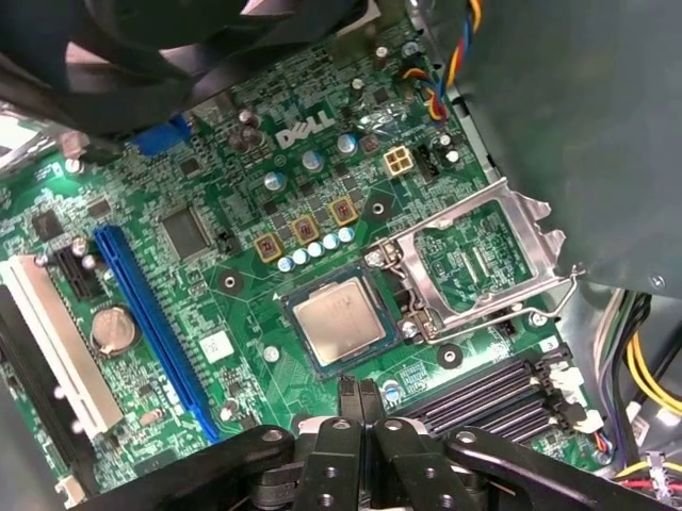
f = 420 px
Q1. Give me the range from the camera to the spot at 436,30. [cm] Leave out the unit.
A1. 18.6

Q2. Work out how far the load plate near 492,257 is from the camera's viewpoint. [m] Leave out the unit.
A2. 0.191

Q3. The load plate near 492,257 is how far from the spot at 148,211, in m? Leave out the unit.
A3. 0.158

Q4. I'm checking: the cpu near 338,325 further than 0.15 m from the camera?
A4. Yes.

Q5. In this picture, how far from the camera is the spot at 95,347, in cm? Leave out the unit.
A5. 19.1

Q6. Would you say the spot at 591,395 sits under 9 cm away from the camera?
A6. No.

